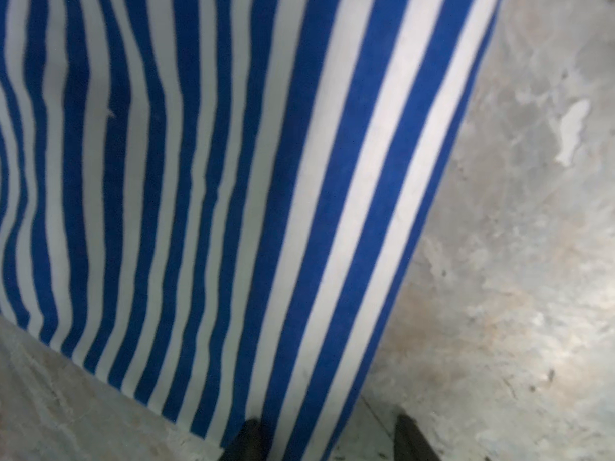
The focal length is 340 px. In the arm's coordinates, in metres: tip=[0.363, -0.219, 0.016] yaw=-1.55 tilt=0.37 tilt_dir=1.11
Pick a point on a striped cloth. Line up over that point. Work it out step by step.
Striped cloth: at (157, 123)
Spot straight below the gripper: (332, 416)
Offset right in the picture ~ -0.044 m
Offset up in the picture ~ 0.077 m
Picture right, in the arm's axes = (cos(yaw), sin(yaw)) = (cos(-1.55), sin(-1.55)) = (0.021, -1.000)
Picture up, in the arm's axes = (-sin(yaw), cos(yaw)) = (1.000, 0.021)
Move = offset right * picture right + offset up * picture up = -0.044 * (0.021, -1.000) + 0.077 * (1.000, 0.021) = (0.076, 0.046) m
Target = tip + move = (0.363, -0.219) + (0.076, 0.046) = (0.439, -0.173) m
Distance to move = sqrt(0.076**2 + 0.046**2) = 0.089 m
Already lined up (within 0.02 m)? 0.089 >= 0.02, so no
